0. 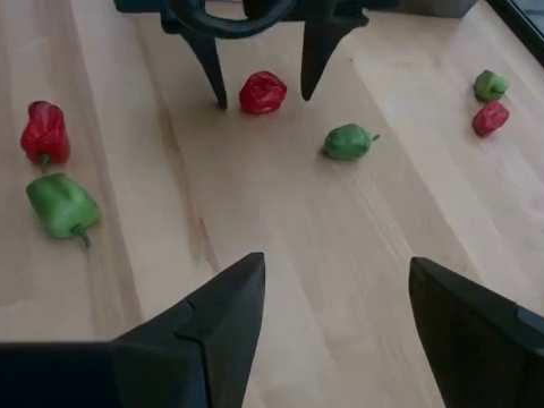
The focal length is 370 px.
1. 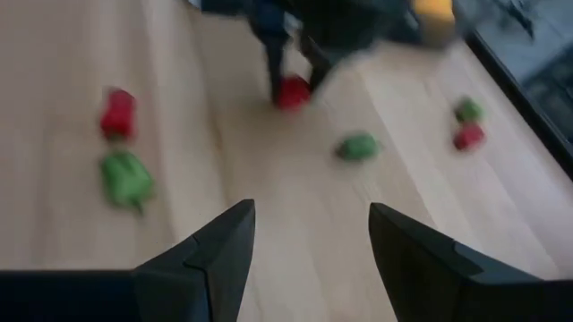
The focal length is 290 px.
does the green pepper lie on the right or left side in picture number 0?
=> left
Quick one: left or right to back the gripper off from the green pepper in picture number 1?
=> right
